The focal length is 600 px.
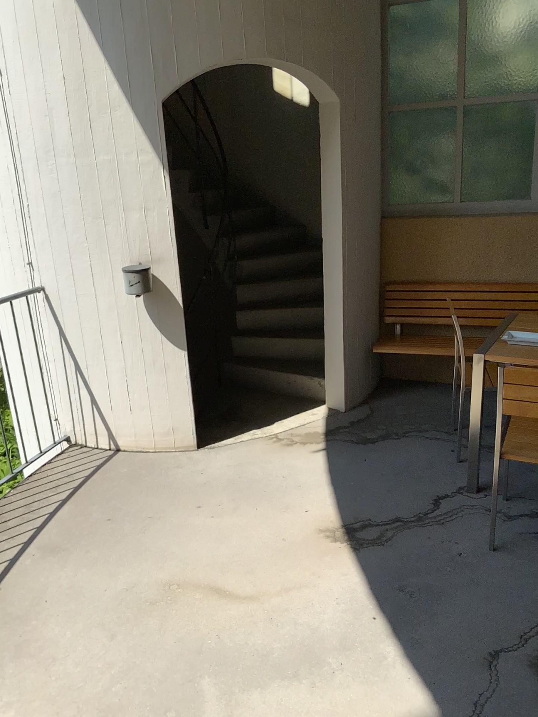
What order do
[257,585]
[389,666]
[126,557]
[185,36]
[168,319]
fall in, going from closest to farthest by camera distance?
[389,666], [257,585], [126,557], [185,36], [168,319]

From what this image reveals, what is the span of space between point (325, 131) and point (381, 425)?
1.87 metres

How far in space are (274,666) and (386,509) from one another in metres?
1.09

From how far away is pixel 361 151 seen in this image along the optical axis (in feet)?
12.8

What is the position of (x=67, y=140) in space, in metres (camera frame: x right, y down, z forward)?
(-1.08, -1.14, 3.22)

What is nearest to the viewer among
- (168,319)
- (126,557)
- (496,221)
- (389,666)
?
(389,666)

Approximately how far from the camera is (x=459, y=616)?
2191 millimetres

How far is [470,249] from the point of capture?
4.27 metres

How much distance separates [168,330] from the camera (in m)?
3.46

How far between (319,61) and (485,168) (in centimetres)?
154

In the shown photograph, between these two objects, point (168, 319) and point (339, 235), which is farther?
point (339, 235)

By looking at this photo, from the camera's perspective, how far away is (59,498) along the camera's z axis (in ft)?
10.2

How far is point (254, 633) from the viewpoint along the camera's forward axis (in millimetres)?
2168

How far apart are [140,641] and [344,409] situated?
7.48 ft

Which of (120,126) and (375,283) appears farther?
(375,283)

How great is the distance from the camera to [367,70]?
3.85 m

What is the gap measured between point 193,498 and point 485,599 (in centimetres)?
148

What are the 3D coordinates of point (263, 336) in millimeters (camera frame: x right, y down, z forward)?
(-36, -119, 4887)

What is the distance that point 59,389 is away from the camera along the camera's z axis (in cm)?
375

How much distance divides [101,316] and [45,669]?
194cm

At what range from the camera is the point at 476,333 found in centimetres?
419

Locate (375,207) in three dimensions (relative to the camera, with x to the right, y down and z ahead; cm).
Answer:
(76, -102, 423)
